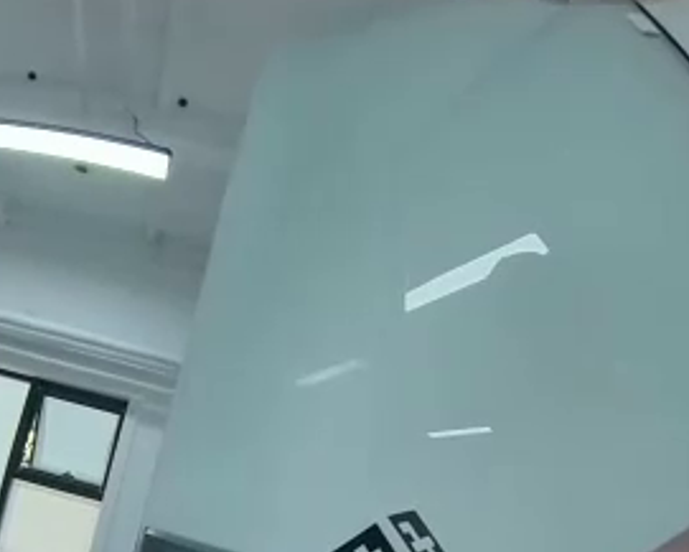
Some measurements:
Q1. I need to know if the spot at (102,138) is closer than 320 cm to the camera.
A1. Yes

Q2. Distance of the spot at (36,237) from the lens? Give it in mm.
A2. 2686 mm

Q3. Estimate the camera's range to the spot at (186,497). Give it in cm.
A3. 41.2 cm

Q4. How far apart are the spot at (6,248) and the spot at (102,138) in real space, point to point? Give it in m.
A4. 1.700 m

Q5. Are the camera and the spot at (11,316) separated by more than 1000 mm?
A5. Yes

